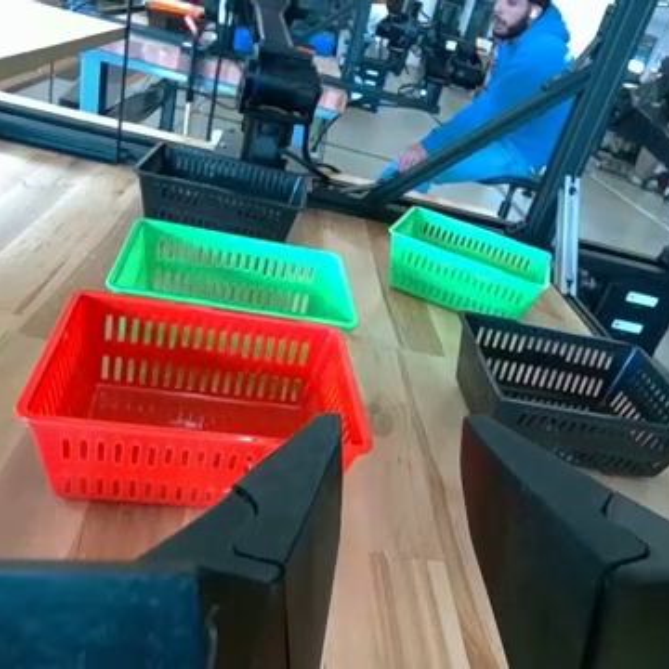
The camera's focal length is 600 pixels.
Input: If the image centre were the origin and the x-axis pointed right, would the black basket at (578,391)'s x value be positive or negative? Answer in JSON.
Output: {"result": "positive"}
Input: Would nudging the camera rightward bring the black basket at (578,391) closer to the middle of the view? Answer in JSON.
Output: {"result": "yes"}
